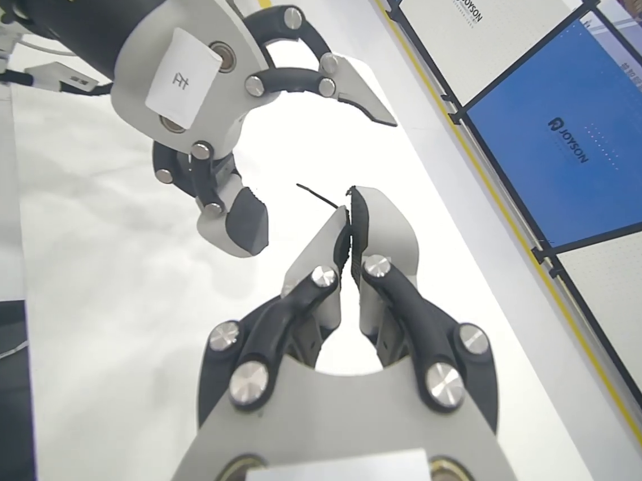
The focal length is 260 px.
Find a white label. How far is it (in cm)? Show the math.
Position in the image: (189, 66)
Edge pixels: (165, 116), (200, 41)
Size in pixels = sqrt((200 - 165)^2 + (116 - 41)^2) = 83 px
Real size: about 3.7 cm
Distance = focal length * real size / size in pixels = 260 * 3.7 / 83 = 11.6 cm
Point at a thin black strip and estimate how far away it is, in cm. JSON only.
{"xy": [583, 8], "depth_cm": 158.2}
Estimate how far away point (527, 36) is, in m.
1.802
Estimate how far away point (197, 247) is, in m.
0.258
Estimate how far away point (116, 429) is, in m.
0.177
